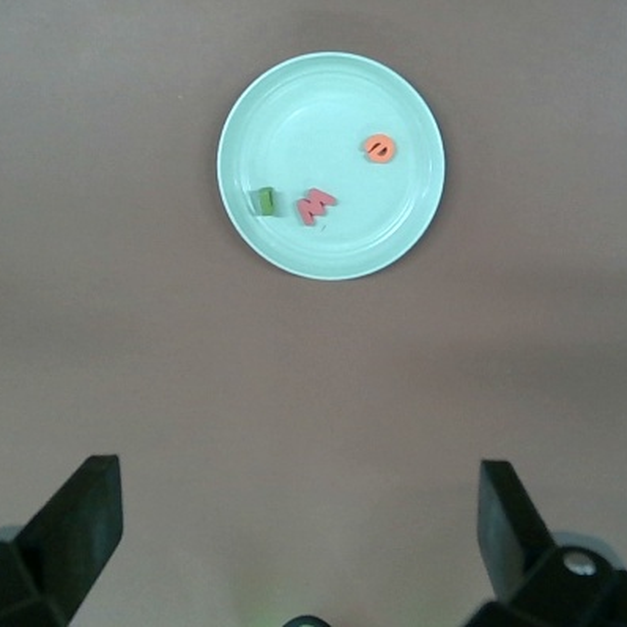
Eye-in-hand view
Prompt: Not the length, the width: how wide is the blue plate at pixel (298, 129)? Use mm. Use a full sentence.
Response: From the image, the width of the blue plate at pixel (298, 129) is estimated at 197 mm.

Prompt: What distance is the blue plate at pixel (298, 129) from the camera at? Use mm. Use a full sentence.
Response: Along the camera's viewing axis, the blue plate at pixel (298, 129) is 546 mm out.

